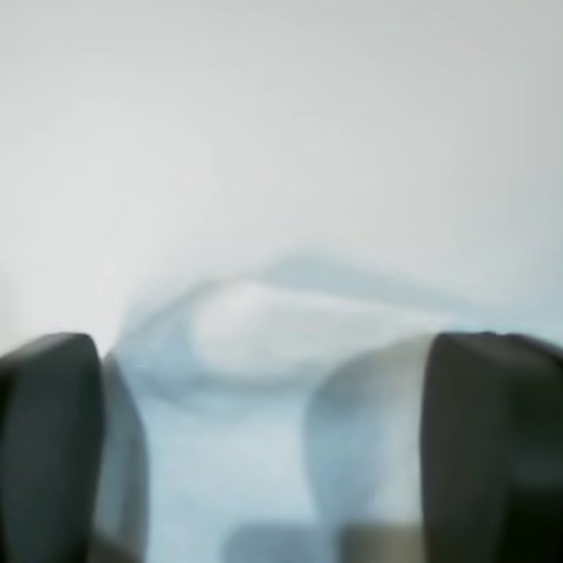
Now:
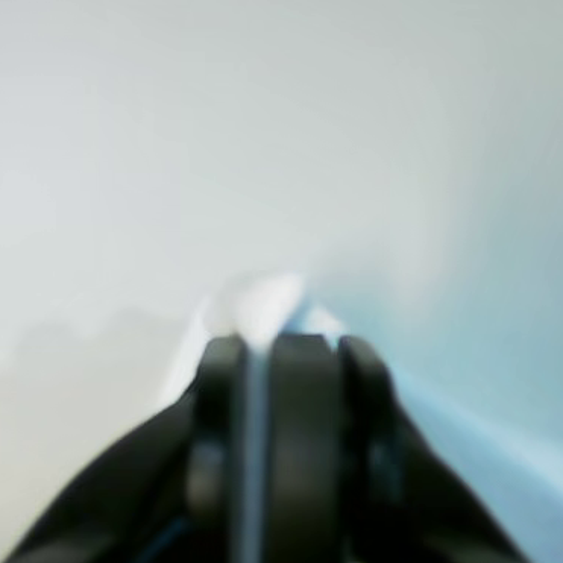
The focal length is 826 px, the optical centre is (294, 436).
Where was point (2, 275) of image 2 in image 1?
out of view
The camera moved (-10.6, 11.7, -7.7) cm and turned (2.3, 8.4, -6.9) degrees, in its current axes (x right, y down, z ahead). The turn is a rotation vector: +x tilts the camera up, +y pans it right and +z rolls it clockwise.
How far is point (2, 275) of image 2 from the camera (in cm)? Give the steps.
In image 1: out of view, so can't triangulate
Estimated depth ≈ 16.5 cm
